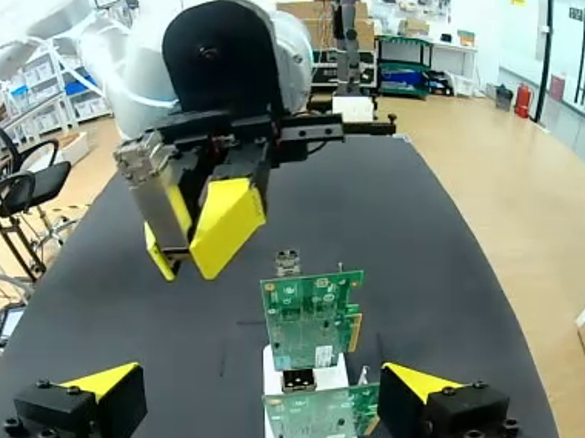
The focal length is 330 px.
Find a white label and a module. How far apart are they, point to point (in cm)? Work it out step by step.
White label: at (322, 354), depth ≈ 25.6 cm
Module: at (313, 320), depth ≈ 22.5 cm
Offset across the image ≈ 3.7 cm
Depth offset = 25.6 - 22.5 = 3.1 cm
Straight-line distance = sqrt(offset across the image^2 + depth offset^2) = sqrt(3.7^2 + 3.1^2) = 4.8 cm
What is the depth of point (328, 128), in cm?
17.5
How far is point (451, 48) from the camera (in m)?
3.16
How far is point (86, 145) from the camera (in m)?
2.88
